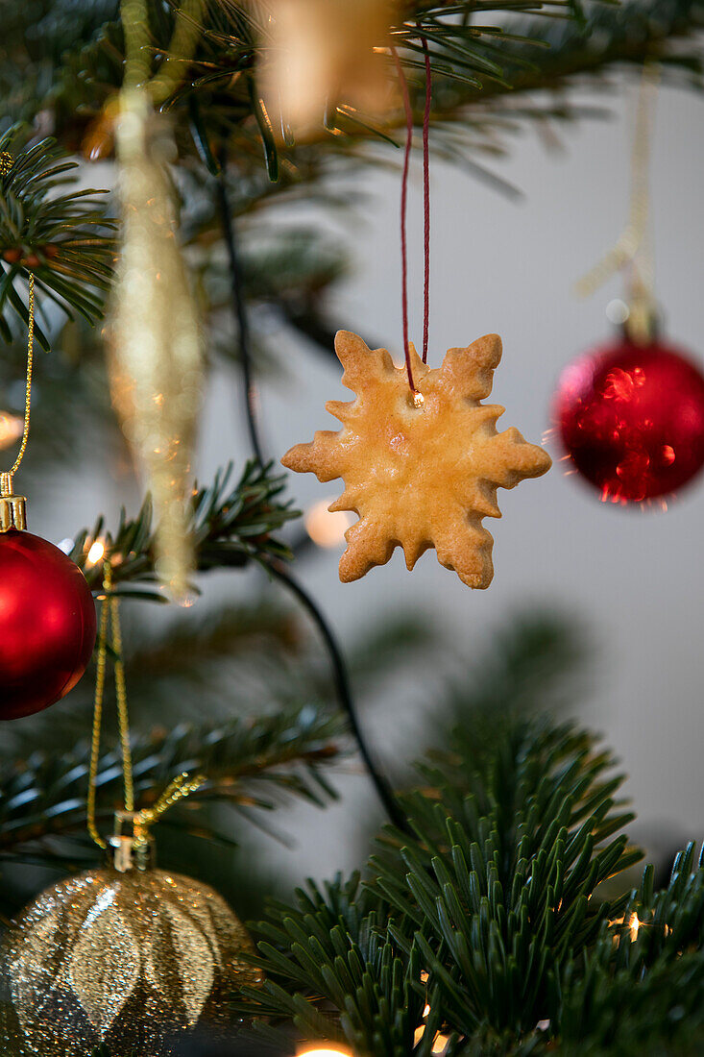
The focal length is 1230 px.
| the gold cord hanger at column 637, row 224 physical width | 0.7 cm |
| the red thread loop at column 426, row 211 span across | 0.7 cm |
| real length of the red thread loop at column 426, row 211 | 8.4 cm |
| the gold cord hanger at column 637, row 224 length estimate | 9.5 cm |
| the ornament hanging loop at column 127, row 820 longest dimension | 7.5 cm |
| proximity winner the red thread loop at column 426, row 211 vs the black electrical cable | the red thread loop |
